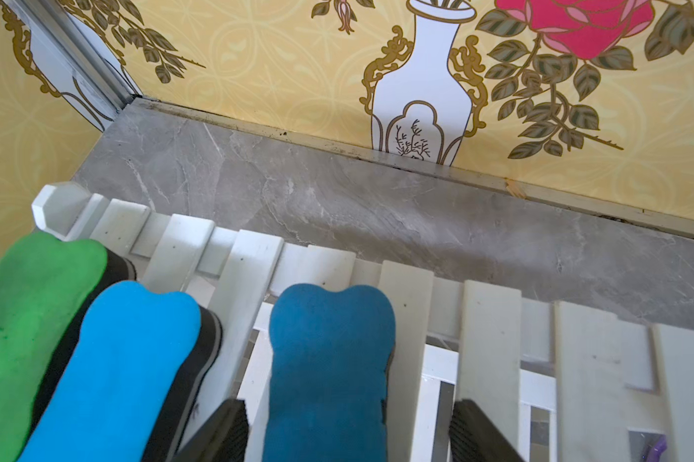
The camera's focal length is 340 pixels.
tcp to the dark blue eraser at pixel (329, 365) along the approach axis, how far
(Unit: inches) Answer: around 0.3 in
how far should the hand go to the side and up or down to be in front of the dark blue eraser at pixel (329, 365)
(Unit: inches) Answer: 0.2 in left and 0.4 in up
